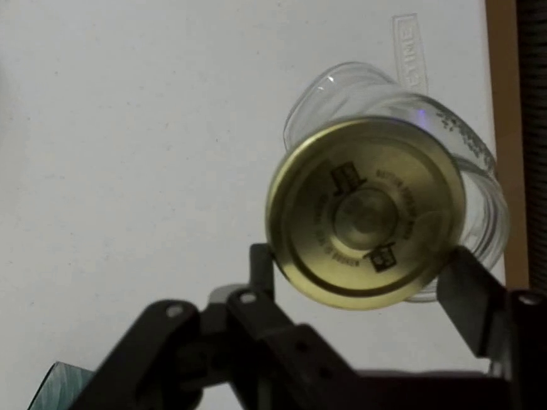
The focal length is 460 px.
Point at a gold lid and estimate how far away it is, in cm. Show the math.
Location: (364, 210)
Edges: (266, 213), (464, 213)
Span in the image = 464 - 266 = 198 px
Real span ≈ 6.5 cm
Distance = focal length × real span / span in the image = 460 × 6.5 / 198 = 15.1 cm
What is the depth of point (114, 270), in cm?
37.3
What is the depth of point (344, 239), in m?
0.155
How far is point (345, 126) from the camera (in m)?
0.145
